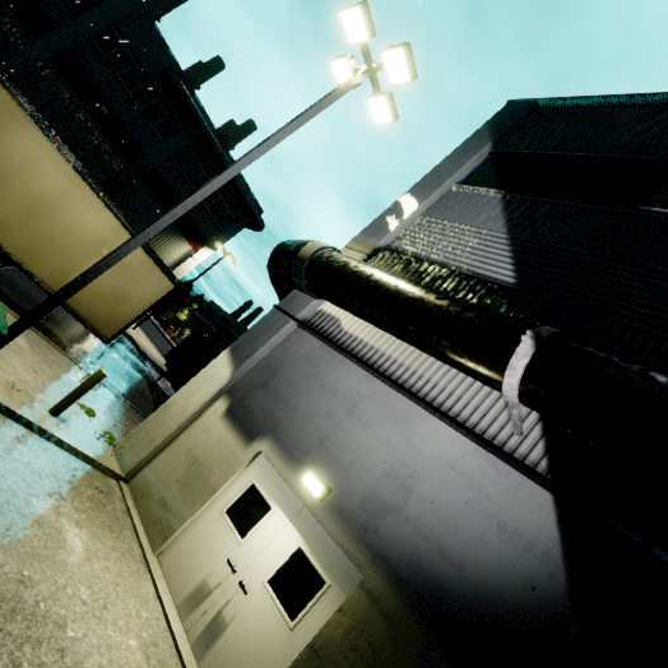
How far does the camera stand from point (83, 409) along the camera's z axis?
9338 millimetres

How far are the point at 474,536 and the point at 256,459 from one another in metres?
4.03

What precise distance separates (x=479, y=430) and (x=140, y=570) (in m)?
5.83

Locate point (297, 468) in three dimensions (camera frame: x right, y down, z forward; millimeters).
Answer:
(-642, 2350, 7188)

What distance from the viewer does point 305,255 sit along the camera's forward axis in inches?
338

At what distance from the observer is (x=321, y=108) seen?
869 centimetres

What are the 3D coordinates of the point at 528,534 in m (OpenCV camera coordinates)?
(2.46, 2.53, 5.27)

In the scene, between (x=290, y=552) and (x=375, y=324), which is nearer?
(x=290, y=552)

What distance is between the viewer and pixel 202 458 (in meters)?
8.18

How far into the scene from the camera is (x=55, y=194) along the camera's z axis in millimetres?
9912

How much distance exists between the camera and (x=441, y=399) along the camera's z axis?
7.01 m

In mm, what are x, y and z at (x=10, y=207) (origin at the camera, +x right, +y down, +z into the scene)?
(-7697, -3028, 9482)

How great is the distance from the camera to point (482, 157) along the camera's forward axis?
11625 millimetres

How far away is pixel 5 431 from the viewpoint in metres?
6.31

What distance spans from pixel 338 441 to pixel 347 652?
2.92m

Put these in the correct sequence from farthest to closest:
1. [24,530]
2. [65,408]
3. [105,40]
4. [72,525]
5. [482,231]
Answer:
[105,40] > [482,231] > [65,408] > [72,525] > [24,530]

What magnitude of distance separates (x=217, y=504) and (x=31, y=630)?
3.51 metres

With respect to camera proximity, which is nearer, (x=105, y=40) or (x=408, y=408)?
(x=408, y=408)

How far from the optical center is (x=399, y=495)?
6210 millimetres

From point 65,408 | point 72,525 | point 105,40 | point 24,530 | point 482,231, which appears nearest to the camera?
point 24,530

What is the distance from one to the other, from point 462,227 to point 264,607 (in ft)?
28.4

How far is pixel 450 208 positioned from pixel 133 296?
935cm

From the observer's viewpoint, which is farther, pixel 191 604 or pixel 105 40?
pixel 105 40
